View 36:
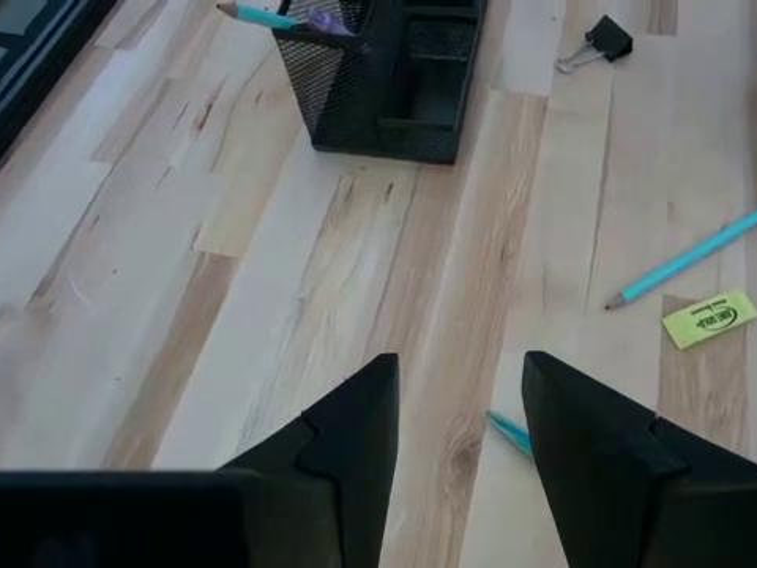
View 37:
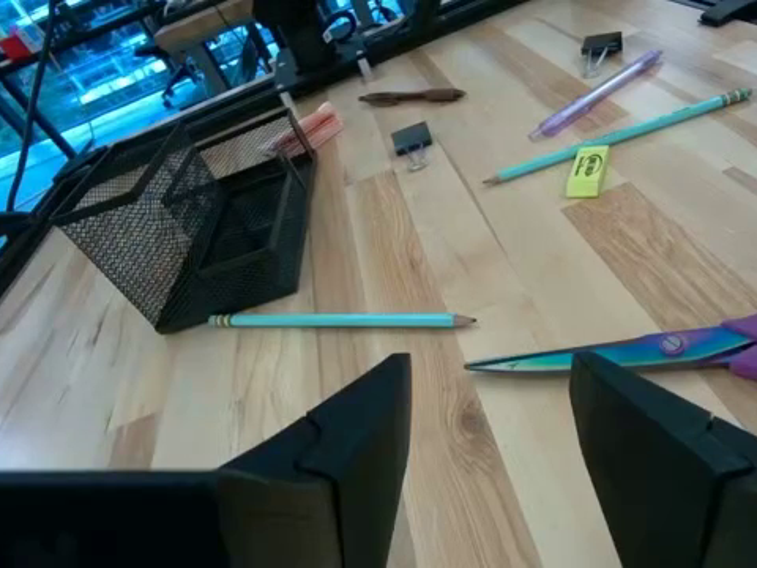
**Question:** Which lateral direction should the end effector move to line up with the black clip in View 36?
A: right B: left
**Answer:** A

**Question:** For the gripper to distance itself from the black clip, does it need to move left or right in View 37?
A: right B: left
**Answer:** B

